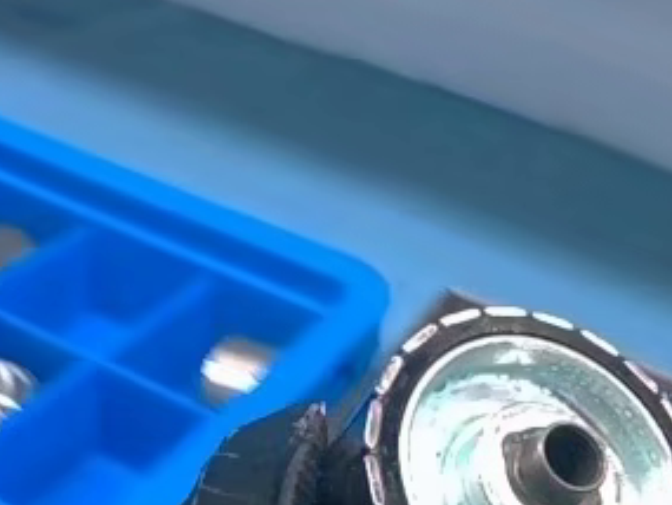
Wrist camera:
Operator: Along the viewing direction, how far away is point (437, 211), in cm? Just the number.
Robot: 47.4
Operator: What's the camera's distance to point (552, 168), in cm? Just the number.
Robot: 53.1
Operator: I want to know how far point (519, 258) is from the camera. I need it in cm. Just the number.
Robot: 44.9
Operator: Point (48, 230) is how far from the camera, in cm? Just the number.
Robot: 34.1
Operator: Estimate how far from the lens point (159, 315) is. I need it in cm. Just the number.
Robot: 29.9
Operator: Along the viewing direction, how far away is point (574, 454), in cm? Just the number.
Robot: 8.2
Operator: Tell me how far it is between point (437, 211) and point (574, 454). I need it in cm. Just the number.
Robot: 39.5
